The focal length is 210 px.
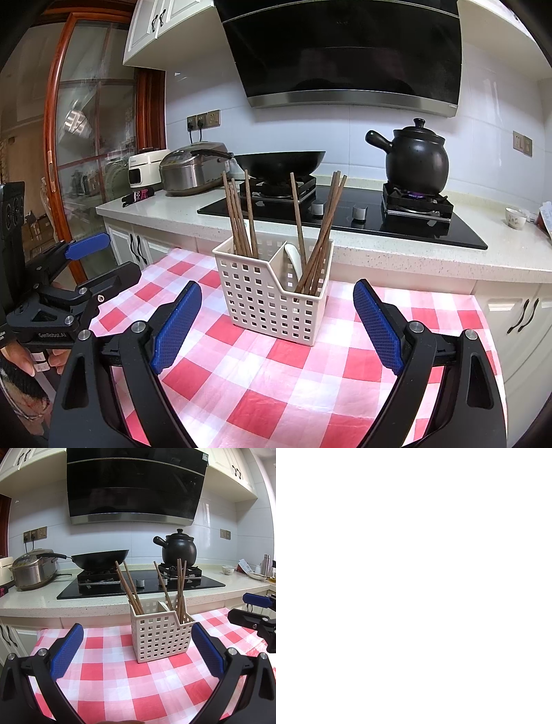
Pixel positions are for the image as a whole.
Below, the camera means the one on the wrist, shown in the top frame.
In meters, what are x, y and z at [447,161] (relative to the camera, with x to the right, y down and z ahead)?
(0.473, -0.185, 0.433)

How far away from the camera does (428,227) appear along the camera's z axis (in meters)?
0.435

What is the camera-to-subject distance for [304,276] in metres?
0.277

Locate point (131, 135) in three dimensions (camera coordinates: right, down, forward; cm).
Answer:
(-99.1, -63.2, 109.5)

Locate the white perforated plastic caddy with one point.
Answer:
[272, 292]

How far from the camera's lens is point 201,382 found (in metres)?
0.220

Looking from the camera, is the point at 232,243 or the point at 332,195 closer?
the point at 332,195

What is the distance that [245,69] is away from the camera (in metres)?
0.697

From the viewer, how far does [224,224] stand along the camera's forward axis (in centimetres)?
51.4

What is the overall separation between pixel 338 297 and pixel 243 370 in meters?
0.229

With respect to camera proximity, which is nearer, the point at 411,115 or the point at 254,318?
the point at 254,318

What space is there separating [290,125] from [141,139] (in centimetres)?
100.4

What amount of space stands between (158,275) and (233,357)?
314mm

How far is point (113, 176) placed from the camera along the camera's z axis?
3.473 ft

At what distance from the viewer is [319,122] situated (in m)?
0.854

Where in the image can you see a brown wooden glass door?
[85,137]

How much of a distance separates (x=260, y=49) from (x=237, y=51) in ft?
0.345

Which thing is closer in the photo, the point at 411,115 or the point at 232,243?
the point at 232,243

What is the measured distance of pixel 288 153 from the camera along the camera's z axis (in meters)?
0.554
